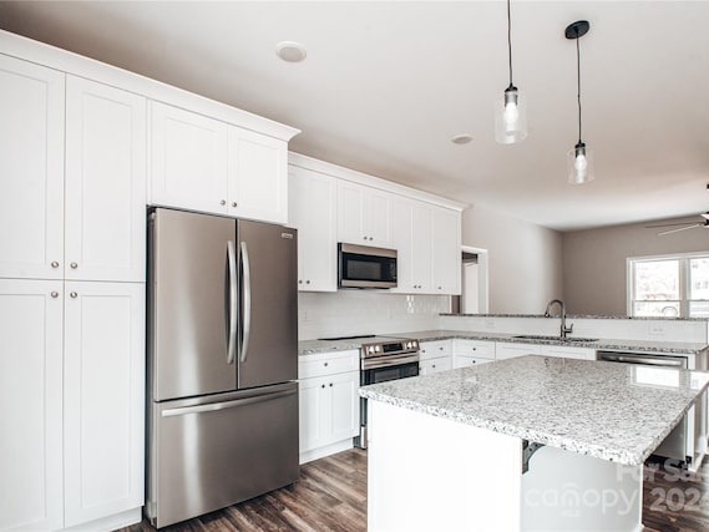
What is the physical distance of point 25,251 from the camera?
192 cm

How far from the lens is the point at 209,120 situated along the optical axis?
2.55 metres

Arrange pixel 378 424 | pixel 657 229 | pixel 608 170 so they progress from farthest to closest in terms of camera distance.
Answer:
pixel 657 229, pixel 608 170, pixel 378 424

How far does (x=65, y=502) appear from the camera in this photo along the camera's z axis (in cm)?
200

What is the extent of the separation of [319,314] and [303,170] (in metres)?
1.31

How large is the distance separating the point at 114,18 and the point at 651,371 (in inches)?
122

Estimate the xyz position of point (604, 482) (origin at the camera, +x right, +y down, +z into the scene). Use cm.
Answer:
(105, 91, 183)

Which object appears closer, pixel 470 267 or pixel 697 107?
pixel 697 107

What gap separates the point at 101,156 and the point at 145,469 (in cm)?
164

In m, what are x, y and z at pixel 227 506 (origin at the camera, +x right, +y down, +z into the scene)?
(-0.72, 1.37, 2.42)

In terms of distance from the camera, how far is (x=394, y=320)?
4.72 m

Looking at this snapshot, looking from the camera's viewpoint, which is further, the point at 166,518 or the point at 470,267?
the point at 470,267

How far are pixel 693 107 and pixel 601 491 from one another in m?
2.75

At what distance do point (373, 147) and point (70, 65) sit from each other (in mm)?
2367

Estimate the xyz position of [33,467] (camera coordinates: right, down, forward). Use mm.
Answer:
(-1453, 912, 1910)

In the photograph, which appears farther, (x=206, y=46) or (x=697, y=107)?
(x=697, y=107)

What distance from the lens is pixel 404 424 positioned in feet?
5.10

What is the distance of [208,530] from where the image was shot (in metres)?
2.23

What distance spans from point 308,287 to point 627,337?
9.55 feet

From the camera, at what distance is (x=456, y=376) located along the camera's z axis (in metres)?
1.96

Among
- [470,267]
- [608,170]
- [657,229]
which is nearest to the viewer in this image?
[608,170]

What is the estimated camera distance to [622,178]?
4.86 m

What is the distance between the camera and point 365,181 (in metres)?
3.96
